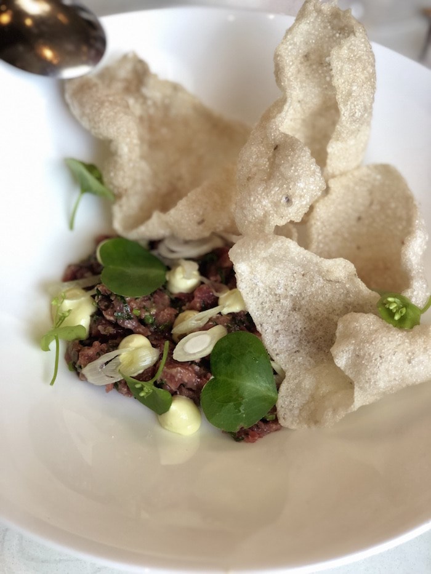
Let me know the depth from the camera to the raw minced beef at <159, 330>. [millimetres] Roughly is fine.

296

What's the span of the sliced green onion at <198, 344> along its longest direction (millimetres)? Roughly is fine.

21

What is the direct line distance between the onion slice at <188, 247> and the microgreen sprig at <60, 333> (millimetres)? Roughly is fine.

64

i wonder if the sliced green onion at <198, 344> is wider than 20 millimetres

No

